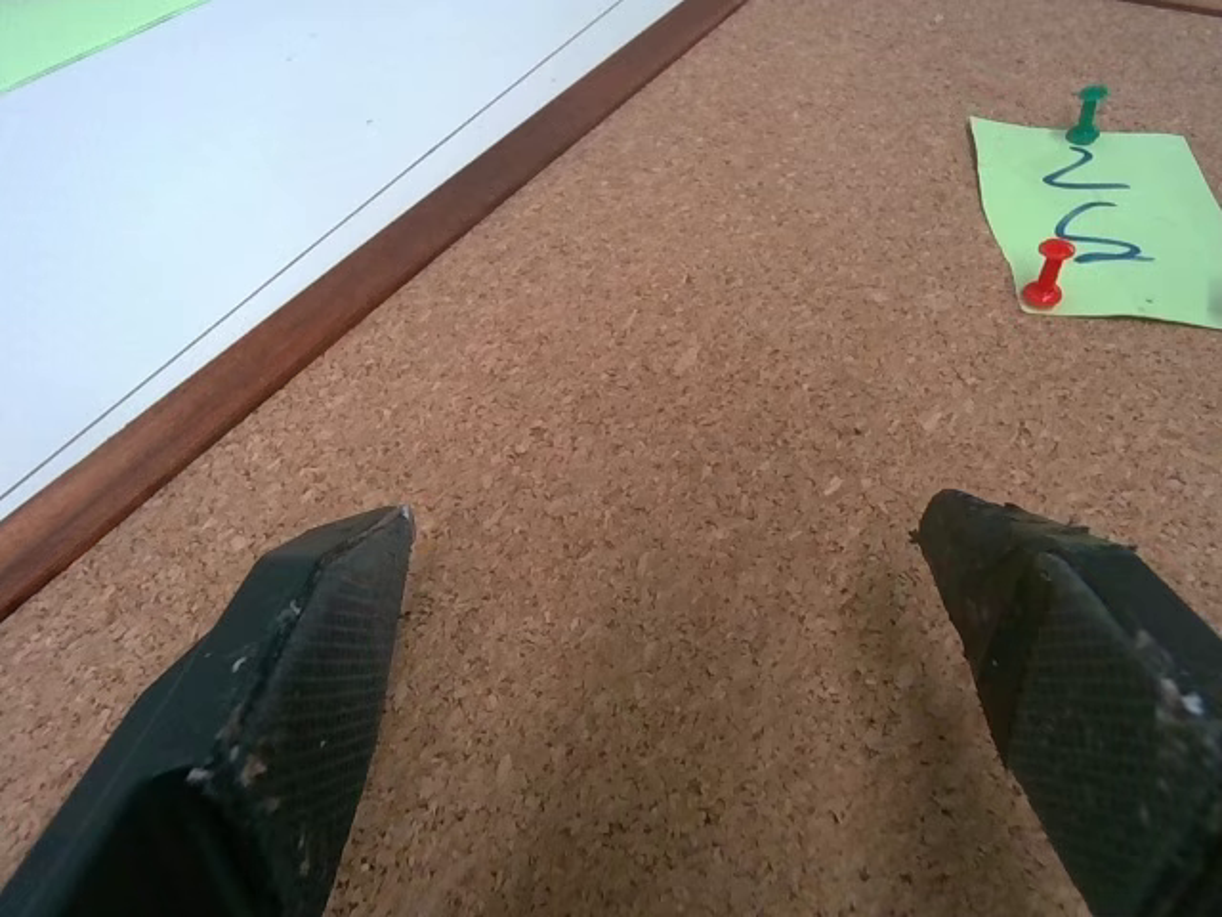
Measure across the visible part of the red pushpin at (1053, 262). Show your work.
Physical span ≈ 1.4 cm
Endpoints: (1037, 306), (1063, 238)
Apparent span = sqrt((1063 - 1037)^2 + (306 - 238)^2) = 73 px
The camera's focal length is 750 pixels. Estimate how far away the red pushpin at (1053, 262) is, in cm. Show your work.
Distance = focal length * physical span / apparent span = 750 * 1.4 / 73 = 14.4 cm
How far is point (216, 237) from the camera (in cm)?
21.4
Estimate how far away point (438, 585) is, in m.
0.128
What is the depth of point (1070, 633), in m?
0.071
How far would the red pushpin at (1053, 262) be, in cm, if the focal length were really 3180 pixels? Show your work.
Distance = focal length * physical span / apparent span = 3180 * 1.4 / 73 = 61.0 cm
